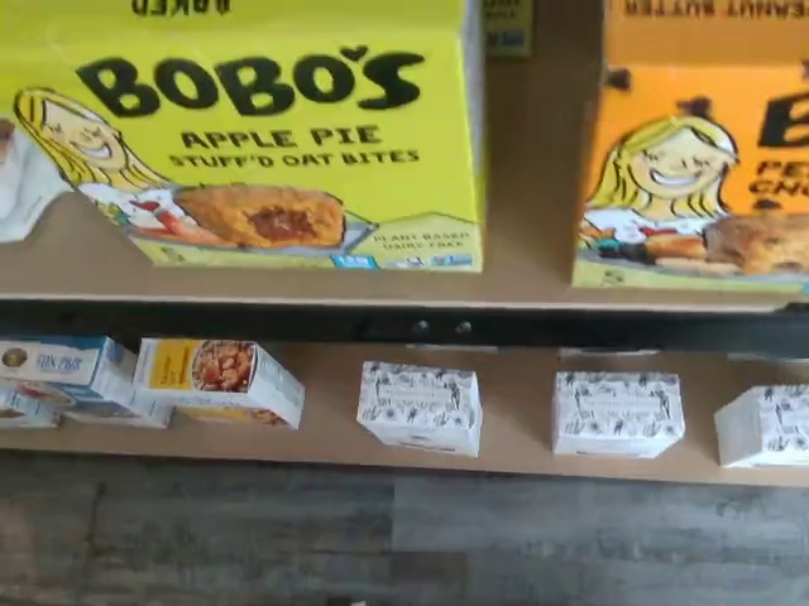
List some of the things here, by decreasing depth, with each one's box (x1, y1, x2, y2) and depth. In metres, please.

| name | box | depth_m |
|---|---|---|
| yellow and white box | [0, 389, 62, 429] | 0.918 |
| blue and white box | [0, 337, 171, 427] | 0.815 |
| yellow and white box | [135, 340, 305, 429] | 0.803 |
| white patterned box | [358, 362, 483, 457] | 0.783 |
| white patterned box | [552, 372, 685, 458] | 0.749 |
| white patterned box | [714, 385, 809, 467] | 0.732 |
| yellow and white box | [0, 0, 485, 271] | 0.243 |
| orange snack box | [574, 0, 809, 293] | 0.231 |

